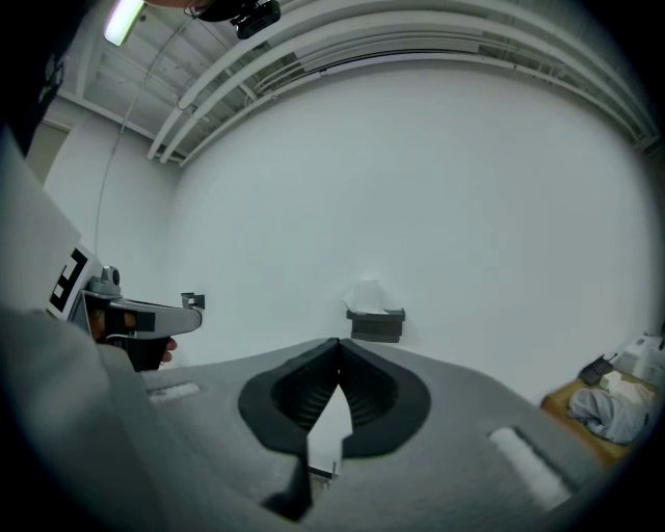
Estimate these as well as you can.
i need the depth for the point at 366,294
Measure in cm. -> Around 47.6 cm.
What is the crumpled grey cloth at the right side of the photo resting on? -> A brown wooden-looking surface
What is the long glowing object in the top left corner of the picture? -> It is a ceiling light.
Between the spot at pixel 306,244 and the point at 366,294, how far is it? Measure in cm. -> About 30.5 cm.
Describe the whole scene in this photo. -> A wide fisheye view shows a room with plain white walls and white pipes running along the ceiling. A grey gripper with black ribbed fingers fills the lower part of the view, with another device held by a hand on the left. A crumpled cloth and other items sit on a brown surface at the right.
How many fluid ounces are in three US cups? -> Three US cups contain 24 US fluid ounces.
